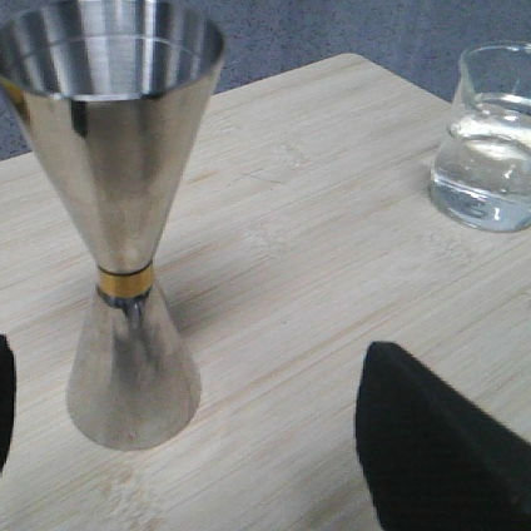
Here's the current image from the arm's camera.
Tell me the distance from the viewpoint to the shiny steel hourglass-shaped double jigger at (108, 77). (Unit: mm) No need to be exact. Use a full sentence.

The depth of the shiny steel hourglass-shaped double jigger is 138 millimetres.

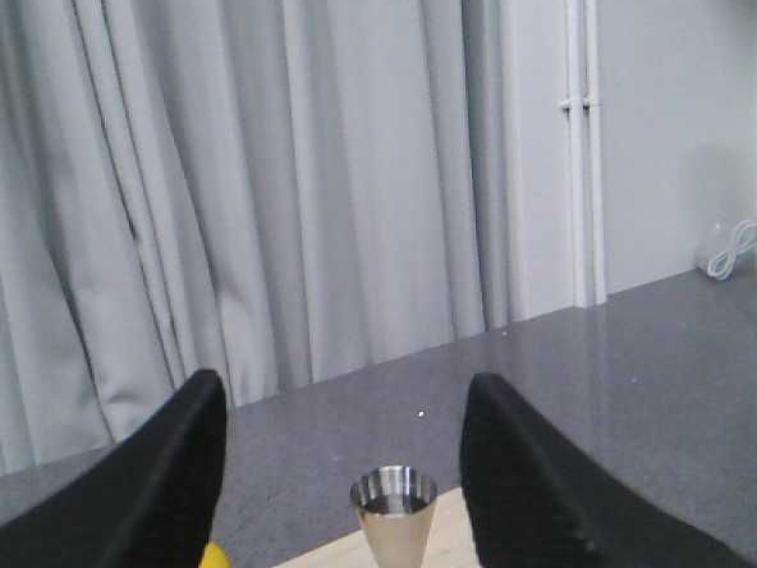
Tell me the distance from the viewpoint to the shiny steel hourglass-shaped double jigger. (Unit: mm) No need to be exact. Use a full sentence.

The depth of the shiny steel hourglass-shaped double jigger is 343 millimetres.

